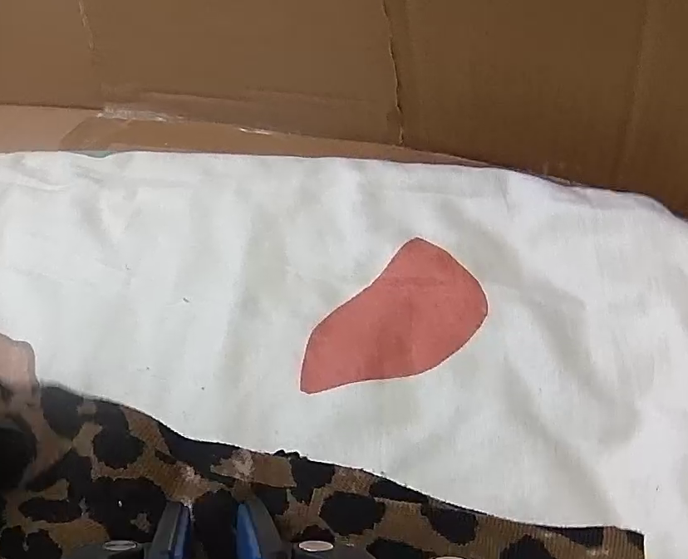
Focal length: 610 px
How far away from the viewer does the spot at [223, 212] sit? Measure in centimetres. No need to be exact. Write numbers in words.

twenty-eight centimetres

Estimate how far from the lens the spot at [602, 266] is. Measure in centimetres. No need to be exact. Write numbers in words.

twenty-four centimetres

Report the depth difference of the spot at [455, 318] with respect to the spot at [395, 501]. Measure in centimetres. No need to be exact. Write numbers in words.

nine centimetres

